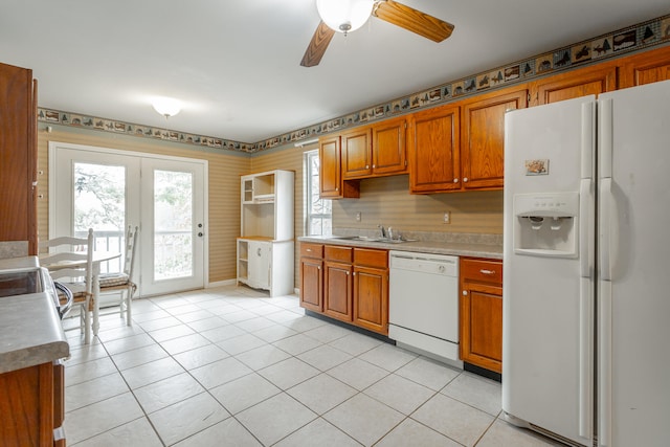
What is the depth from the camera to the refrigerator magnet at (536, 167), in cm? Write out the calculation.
Edge pixels: (524, 166), (548, 166)
Real span across the line of sight ~ 14.0 cm
Span in pixels = 548 - 524 = 24 px
Focal length ~ 330 px
Distance = focal length * real span / span in pixels = 330 * 14.0 / 24 = 192.5 cm
